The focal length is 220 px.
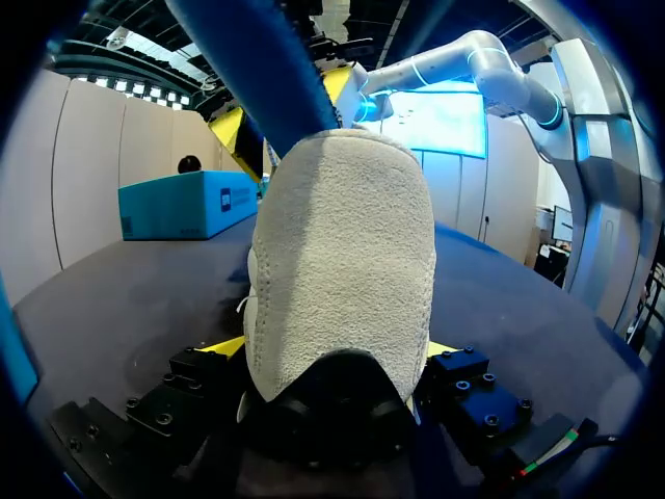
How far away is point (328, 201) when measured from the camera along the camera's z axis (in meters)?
0.077

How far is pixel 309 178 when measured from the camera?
0.078 m

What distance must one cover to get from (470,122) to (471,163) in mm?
849

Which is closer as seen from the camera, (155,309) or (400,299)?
(400,299)

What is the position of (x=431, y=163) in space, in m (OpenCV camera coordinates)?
(1.041, -0.933, 1.950)

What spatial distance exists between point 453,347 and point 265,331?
0.471ft

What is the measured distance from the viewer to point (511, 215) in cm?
186.2

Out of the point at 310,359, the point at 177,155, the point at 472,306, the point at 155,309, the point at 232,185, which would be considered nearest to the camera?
the point at 310,359

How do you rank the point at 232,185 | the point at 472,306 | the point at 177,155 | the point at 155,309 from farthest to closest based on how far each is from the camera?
the point at 177,155 > the point at 232,185 > the point at 472,306 > the point at 155,309

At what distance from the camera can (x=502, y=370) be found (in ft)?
0.351

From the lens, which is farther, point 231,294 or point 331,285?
point 231,294

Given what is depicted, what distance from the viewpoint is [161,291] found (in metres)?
0.198

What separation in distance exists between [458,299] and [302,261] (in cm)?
20.9

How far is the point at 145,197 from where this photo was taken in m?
0.355

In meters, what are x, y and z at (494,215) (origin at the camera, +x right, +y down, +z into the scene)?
(1.845, -0.439, 1.948)

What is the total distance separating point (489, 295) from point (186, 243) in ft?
1.688

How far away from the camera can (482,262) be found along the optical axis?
326mm

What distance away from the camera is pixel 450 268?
0.978 feet

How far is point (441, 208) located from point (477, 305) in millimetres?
2161

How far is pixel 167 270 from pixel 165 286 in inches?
2.12

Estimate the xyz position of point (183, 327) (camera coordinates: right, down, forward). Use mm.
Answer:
(-124, 62, 148)

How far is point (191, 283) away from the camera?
8.87 inches
